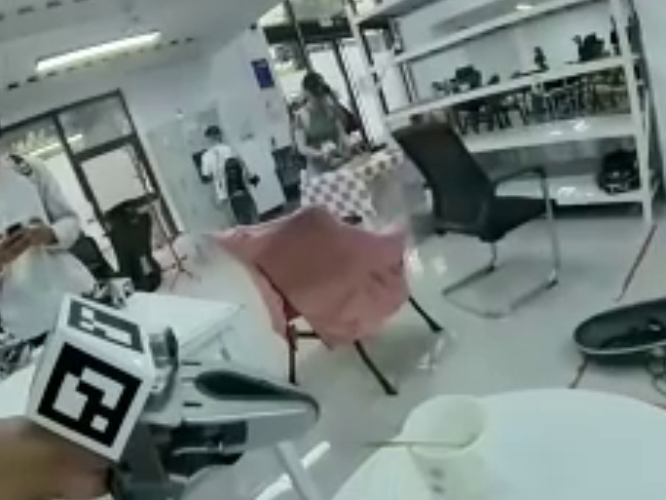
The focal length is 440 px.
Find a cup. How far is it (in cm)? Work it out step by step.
Location: (448, 428)
Endpoints: (440, 400), (448, 499)
Apparent size = √((448 − 440)² + (499 − 400)²) = 99 px
Physical size ≈ 11.1 cm
Distance = focal length × physical size ÷ apparent size = 440 × 11.1 ÷ 99 = 49.3 cm
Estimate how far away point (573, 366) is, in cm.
155.6
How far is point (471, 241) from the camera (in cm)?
310.5
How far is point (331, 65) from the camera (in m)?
5.701
